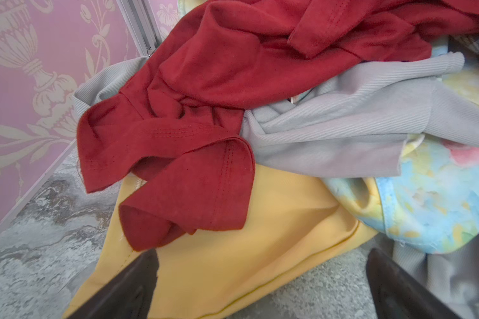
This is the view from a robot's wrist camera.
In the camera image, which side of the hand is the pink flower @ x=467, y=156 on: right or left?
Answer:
Right
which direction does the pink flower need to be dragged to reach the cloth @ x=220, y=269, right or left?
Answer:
Left
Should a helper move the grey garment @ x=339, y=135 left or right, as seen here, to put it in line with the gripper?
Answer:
Left
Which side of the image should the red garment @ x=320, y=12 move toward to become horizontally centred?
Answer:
Left
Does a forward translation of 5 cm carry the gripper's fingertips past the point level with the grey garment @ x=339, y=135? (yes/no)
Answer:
No
